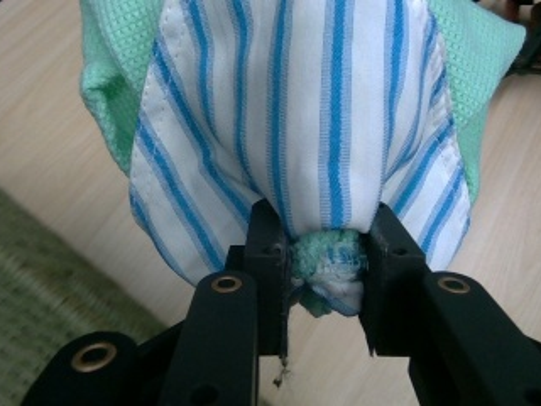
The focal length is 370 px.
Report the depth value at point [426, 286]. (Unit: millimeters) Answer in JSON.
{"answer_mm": 69}

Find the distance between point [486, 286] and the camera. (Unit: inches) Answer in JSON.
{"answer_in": 11.0}

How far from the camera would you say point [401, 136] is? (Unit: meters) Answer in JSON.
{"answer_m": 0.086}

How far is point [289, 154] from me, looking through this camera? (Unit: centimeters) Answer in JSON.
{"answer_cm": 8.1}

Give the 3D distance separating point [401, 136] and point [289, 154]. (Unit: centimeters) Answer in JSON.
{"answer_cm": 2.8}

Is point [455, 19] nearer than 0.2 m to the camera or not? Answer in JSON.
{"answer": true}

